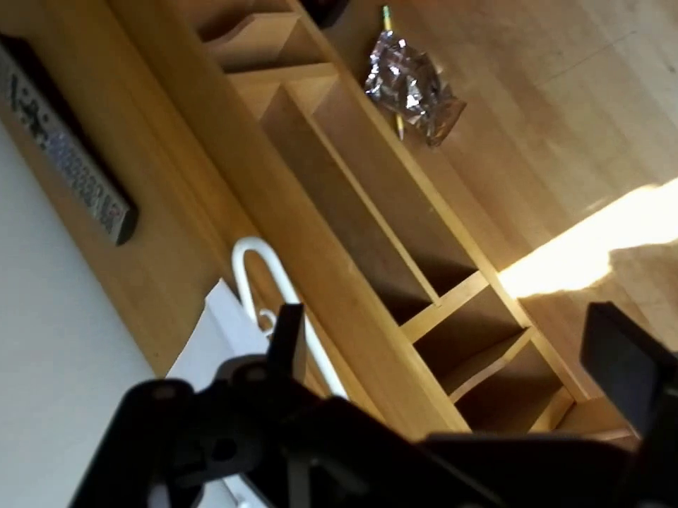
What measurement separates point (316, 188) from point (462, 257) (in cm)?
16.3

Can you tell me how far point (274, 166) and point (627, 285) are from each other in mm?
447

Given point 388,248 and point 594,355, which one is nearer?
point 594,355

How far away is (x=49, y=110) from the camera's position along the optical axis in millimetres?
395

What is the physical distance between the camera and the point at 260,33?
0.558 metres

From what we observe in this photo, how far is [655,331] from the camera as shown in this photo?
1.912 feet

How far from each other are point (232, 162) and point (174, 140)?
1.59 inches

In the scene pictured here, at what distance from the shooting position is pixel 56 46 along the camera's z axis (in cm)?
39.3

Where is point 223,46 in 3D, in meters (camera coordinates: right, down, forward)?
(-0.119, -0.215, 0.539)

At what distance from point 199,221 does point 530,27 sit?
43.6 centimetres

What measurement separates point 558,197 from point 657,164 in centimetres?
10.8

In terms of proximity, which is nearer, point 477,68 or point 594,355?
point 594,355

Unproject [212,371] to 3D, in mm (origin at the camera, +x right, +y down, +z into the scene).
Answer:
(-94, 88, 391)

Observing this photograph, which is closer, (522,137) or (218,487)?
(218,487)

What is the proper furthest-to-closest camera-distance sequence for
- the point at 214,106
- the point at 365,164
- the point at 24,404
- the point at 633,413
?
the point at 365,164, the point at 24,404, the point at 214,106, the point at 633,413

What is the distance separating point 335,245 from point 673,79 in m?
0.390

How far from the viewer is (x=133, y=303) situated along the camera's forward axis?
1.539 feet

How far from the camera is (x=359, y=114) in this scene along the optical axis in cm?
55.4

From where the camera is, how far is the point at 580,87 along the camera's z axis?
54.8 centimetres

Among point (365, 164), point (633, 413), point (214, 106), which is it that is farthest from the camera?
point (365, 164)

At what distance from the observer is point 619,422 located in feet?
1.366

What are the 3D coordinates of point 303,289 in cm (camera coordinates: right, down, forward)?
(-2.4, 2.4, 35.4)

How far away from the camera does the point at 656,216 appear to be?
1.772 feet
